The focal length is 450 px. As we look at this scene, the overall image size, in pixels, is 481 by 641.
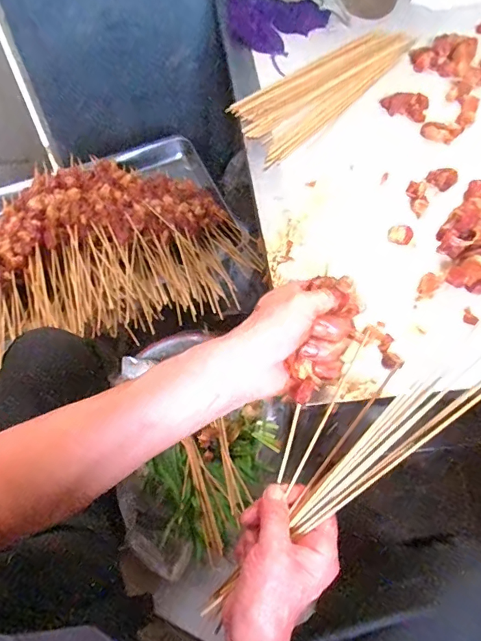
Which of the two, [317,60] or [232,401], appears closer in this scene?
[232,401]

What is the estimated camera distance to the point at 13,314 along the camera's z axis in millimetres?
672

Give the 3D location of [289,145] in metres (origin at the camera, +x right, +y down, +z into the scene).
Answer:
(0.062, -0.222, 0.586)

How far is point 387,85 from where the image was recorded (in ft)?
2.102

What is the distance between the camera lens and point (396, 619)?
349 millimetres

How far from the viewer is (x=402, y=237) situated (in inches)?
19.38

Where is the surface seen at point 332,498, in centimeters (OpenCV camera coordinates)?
(7.4, 14.5, 36.4)

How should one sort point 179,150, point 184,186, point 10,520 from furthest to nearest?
point 179,150 → point 184,186 → point 10,520

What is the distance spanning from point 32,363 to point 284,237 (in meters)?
0.309

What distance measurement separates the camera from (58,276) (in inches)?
25.86

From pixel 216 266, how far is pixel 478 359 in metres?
0.423

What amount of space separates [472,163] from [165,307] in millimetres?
437

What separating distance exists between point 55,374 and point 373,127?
0.500 m

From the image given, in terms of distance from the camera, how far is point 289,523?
0.362 metres

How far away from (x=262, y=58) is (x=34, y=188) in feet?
1.289

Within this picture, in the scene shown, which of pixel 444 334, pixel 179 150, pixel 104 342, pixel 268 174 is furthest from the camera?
pixel 179 150

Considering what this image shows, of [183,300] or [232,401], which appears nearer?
[232,401]

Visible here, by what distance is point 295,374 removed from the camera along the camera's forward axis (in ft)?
1.206

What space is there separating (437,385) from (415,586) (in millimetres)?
168

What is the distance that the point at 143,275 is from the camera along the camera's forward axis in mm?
699

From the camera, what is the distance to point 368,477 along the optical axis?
36.4 cm

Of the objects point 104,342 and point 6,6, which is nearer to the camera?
point 104,342

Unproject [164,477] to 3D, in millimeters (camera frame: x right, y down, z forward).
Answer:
(-106, 219, 612)
